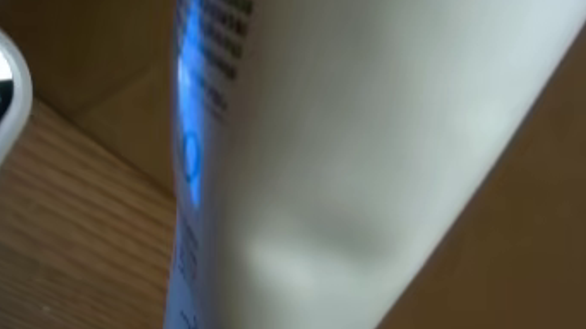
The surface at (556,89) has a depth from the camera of 10 inches.
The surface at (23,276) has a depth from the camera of 10 inches.
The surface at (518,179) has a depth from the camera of 12 inches.
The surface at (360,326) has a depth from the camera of 3 inches.
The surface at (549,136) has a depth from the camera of 11 inches.
